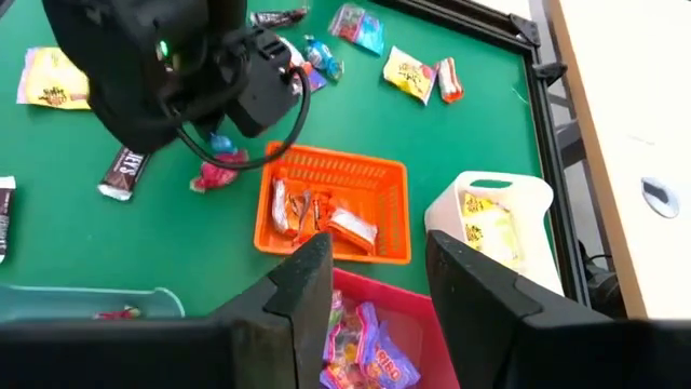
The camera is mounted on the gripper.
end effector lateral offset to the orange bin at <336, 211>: Left: 2 centimeters.
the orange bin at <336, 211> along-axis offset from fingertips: 25 centimeters.
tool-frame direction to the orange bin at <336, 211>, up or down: Down.
